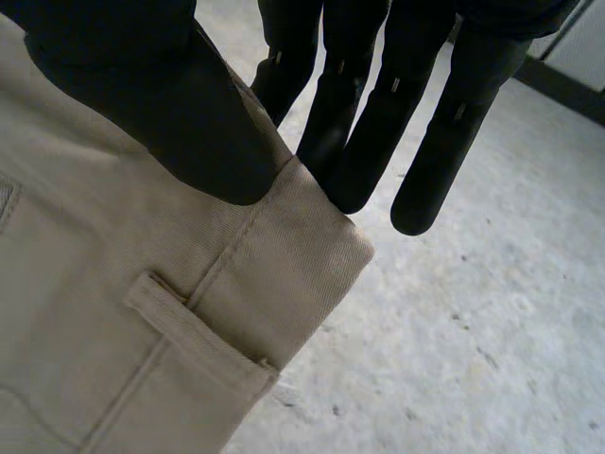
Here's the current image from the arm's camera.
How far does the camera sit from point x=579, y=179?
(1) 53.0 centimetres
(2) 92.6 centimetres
(2)
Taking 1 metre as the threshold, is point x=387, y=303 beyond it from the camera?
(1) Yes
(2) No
(2)
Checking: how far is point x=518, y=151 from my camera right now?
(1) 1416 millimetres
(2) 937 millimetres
(2)
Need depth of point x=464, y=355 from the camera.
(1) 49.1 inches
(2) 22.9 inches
(2)
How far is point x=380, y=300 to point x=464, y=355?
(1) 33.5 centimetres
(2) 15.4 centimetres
(2)
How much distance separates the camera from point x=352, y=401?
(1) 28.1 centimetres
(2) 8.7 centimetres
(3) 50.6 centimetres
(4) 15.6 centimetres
(3)
